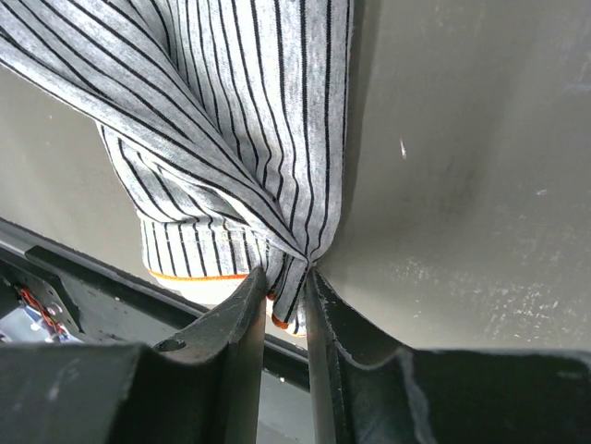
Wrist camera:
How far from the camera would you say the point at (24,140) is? 215 millimetres
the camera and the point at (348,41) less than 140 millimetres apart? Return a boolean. true
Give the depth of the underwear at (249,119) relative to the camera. 116 millimetres
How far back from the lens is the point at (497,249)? 110 millimetres
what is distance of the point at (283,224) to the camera 127 millimetres
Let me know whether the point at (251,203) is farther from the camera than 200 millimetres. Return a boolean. false
